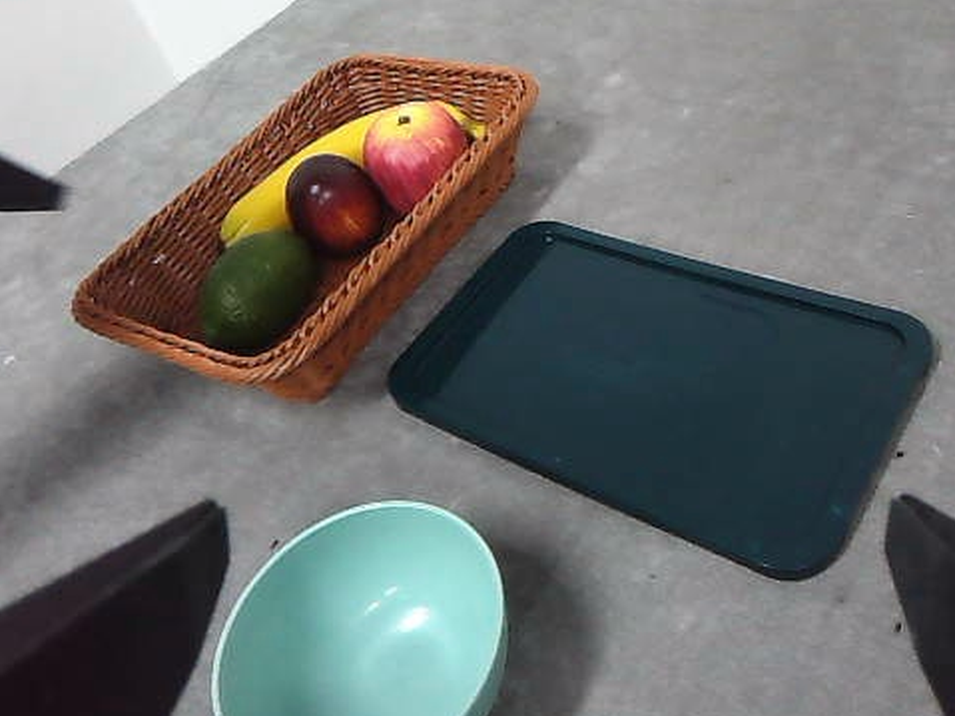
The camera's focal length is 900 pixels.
Say how far the tool tip is from the avocado at pixel 256,290.
Options: 45.0 cm | 445.5 cm | 96.6 cm | 207.4 cm
45.0 cm
